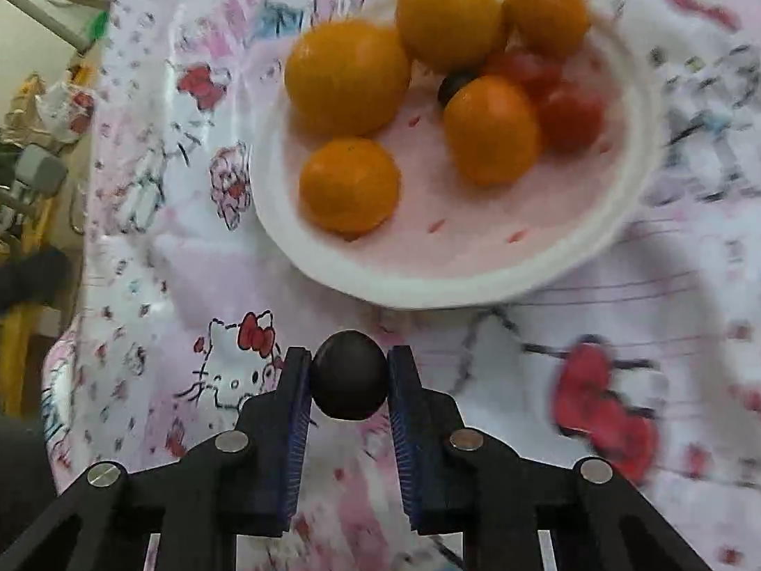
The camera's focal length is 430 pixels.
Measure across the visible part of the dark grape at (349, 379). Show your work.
True span ≈ 2.6 cm
Edges: (349, 330), (349, 420)
Apparent span = 420 − 330 = 90 px
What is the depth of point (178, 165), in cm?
25.2
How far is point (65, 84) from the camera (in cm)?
152.1
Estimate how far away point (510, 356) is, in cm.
15.4
